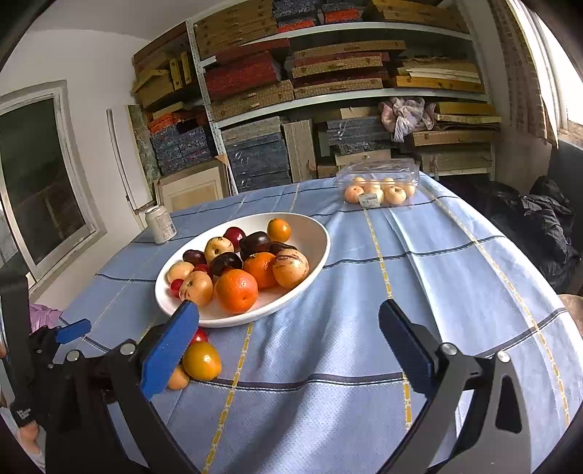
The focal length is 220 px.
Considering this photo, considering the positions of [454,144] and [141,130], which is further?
[141,130]

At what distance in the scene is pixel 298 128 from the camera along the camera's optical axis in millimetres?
1254

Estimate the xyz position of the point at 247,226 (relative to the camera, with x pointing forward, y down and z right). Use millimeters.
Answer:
(407, -24, -74)

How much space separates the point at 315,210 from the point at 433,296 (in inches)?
12.11

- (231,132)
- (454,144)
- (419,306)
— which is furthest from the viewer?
(231,132)

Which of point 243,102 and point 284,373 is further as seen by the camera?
point 243,102

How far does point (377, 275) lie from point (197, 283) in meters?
0.218

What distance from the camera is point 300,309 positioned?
0.788 feet

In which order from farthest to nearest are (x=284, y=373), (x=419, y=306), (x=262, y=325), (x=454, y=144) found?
(x=454, y=144), (x=262, y=325), (x=419, y=306), (x=284, y=373)

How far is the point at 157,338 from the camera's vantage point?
0.073m

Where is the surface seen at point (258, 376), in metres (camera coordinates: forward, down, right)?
(0.175, 0.123, -0.027)

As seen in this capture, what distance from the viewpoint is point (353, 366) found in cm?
16.4

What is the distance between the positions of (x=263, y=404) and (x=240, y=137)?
1445mm

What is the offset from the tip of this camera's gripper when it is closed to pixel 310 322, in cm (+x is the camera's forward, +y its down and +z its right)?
(9.2, 4.9, 2.2)

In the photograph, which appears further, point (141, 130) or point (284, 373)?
point (141, 130)

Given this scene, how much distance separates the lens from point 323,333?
20.2 centimetres

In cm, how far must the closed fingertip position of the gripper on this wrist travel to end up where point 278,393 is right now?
9.7

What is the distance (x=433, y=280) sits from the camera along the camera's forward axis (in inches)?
8.60

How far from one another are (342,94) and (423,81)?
51.0 centimetres

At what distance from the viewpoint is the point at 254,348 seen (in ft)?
0.669

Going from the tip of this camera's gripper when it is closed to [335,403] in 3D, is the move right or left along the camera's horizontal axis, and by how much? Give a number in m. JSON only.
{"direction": "right", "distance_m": 0.035}

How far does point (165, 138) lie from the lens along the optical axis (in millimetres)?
1416

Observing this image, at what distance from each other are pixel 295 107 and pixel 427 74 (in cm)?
84.8

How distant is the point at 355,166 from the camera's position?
0.466m

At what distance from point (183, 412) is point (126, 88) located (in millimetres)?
2060

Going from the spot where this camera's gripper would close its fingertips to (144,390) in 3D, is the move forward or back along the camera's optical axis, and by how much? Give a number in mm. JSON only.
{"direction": "back", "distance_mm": 77}

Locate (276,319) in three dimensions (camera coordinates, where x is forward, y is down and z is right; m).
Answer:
(0.230, 0.086, -0.013)
